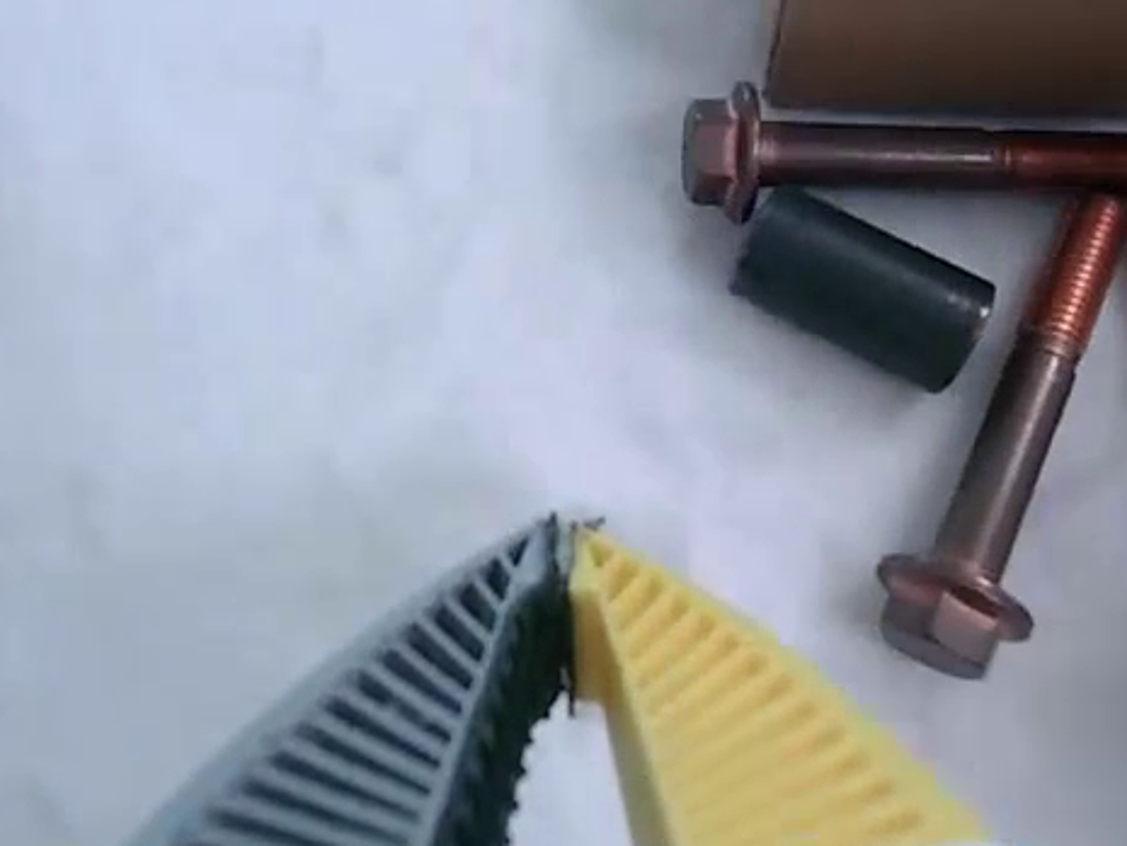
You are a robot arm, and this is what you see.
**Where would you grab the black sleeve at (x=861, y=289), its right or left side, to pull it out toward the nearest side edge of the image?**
right

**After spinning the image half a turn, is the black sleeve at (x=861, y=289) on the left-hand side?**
yes

